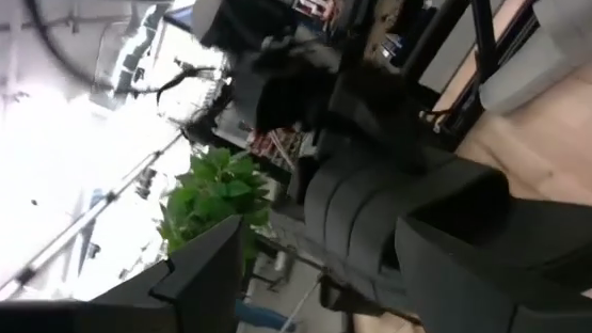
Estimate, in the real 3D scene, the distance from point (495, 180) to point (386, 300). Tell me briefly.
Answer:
Straight-line distance, point (495, 180) to point (386, 300): 9.2 cm.
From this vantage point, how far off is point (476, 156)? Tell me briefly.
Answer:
Along the camera's viewing axis, point (476, 156) is 55.3 cm out.
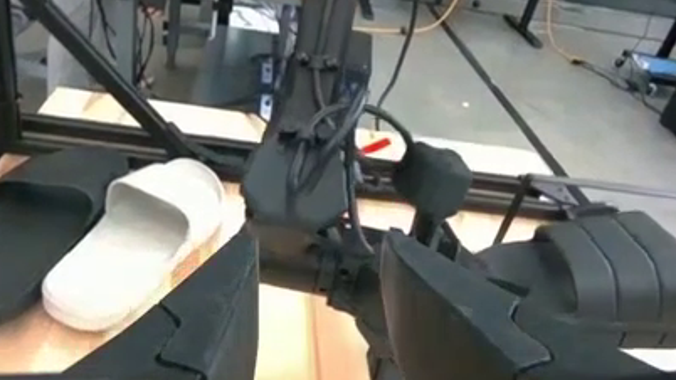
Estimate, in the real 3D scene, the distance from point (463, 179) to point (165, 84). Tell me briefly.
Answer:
Straight-line distance, point (463, 179) to point (165, 84): 231.1 cm.
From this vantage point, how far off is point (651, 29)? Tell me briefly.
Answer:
Along the camera's viewing axis, point (651, 29) is 460.7 cm out.
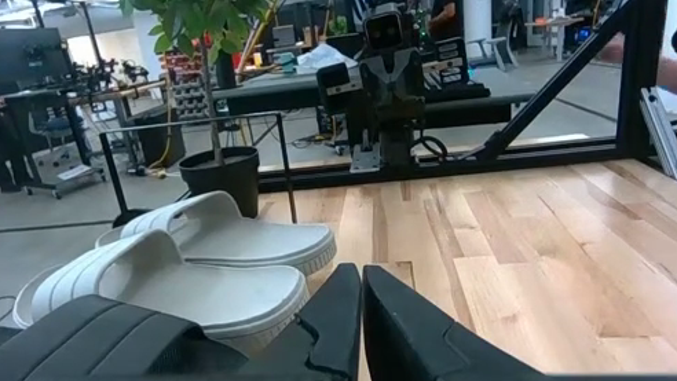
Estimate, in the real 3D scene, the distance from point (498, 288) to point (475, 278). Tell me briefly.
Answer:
Straight-line distance, point (498, 288) to point (475, 278): 2.2 cm.
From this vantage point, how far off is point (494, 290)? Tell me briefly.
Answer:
Along the camera's viewing axis, point (494, 290) is 35.4 cm out.
